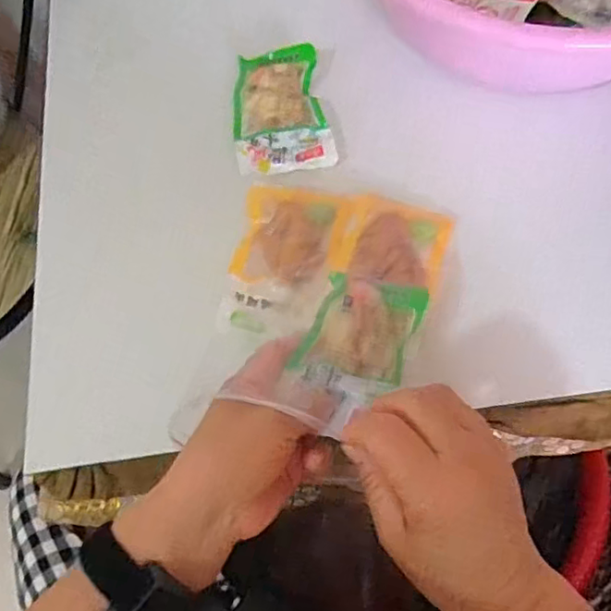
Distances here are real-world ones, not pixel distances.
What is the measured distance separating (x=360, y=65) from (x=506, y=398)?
332 mm

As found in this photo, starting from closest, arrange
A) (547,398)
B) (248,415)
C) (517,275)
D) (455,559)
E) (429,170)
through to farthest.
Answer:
(455,559) < (248,415) < (547,398) < (517,275) < (429,170)

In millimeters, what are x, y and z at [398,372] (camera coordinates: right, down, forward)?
(58, 42, 377)

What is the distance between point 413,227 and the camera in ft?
1.552

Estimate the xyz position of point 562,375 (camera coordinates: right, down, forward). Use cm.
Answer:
(18.0, 4.9, 42.2)

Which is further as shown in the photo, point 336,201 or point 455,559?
point 336,201

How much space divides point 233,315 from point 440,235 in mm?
172

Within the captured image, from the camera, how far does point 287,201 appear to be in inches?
19.06

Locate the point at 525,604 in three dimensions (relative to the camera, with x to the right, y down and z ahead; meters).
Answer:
(0.101, 0.137, 0.274)

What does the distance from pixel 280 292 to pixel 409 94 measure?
0.233m

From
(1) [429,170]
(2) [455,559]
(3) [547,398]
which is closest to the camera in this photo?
(2) [455,559]

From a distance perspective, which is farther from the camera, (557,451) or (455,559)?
(557,451)

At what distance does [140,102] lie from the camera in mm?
546

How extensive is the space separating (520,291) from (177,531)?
0.997 feet

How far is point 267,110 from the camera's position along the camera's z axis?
0.521 metres

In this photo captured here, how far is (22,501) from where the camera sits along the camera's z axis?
1.586 ft

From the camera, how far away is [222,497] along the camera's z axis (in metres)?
0.304

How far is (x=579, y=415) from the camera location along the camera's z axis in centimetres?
42.0

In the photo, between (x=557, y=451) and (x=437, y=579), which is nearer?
(x=437, y=579)

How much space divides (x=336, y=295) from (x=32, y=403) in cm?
22.7

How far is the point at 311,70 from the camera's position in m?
0.542

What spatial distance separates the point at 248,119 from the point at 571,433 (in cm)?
35.8

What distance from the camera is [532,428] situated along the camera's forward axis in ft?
1.380
